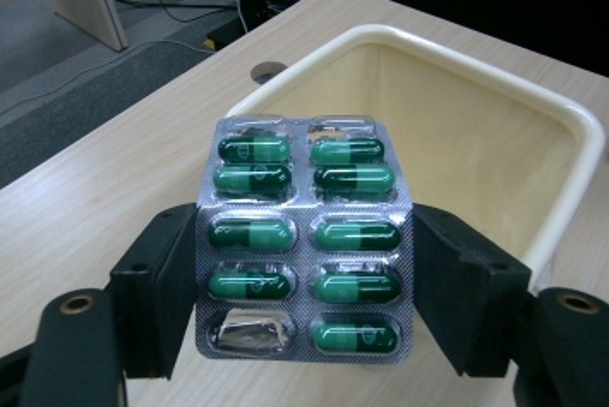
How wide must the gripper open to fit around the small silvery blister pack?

approx. 5.4 cm

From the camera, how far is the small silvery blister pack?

approx. 9.5 cm

